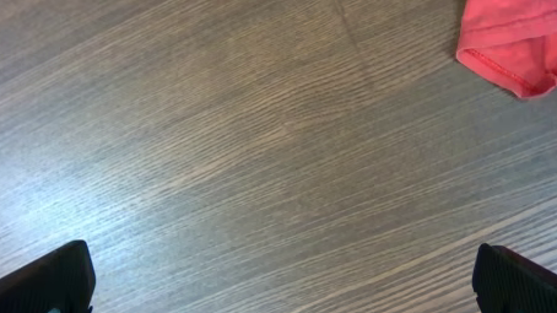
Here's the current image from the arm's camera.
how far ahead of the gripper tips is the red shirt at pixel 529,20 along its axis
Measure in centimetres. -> 22.3
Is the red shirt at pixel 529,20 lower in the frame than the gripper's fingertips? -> no
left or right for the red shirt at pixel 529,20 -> right
